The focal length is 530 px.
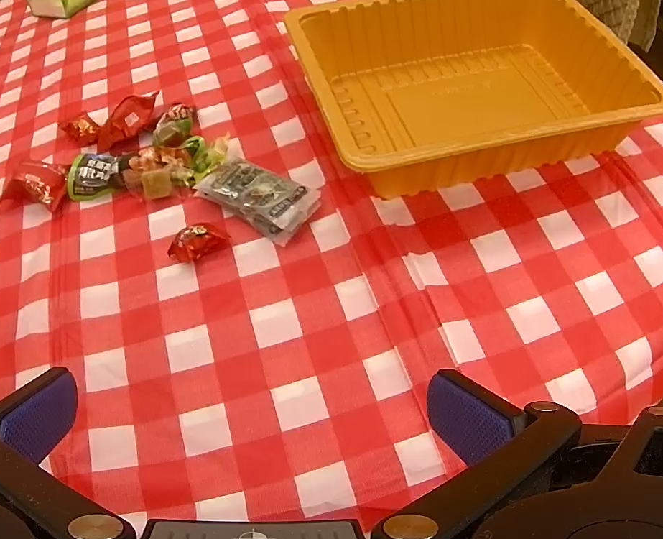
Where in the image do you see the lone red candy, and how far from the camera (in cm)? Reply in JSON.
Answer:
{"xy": [198, 241], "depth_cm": 36.0}

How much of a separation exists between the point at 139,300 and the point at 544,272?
0.905 feet

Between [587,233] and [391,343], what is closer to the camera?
[391,343]

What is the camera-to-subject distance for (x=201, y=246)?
0.363 meters

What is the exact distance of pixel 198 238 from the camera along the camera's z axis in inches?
14.13

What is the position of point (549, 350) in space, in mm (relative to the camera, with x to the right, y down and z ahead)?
(136, 50, 313)

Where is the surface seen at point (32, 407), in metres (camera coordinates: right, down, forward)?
(-0.061, 0.030, 0.097)

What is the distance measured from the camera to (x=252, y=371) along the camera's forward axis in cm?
31.8

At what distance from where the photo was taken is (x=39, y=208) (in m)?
0.409

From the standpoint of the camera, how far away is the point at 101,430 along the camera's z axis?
0.294 m

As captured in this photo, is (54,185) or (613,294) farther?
(54,185)

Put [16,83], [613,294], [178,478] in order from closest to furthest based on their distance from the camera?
[178,478], [613,294], [16,83]

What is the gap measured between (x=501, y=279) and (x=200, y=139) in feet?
0.837

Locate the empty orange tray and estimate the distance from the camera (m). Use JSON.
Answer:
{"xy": [513, 164], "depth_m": 0.384}

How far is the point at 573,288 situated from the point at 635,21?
883 mm

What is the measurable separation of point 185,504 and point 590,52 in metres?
0.471

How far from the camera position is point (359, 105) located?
45.2 centimetres

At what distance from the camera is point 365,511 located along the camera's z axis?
0.266 m

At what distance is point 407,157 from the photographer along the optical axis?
0.320 m
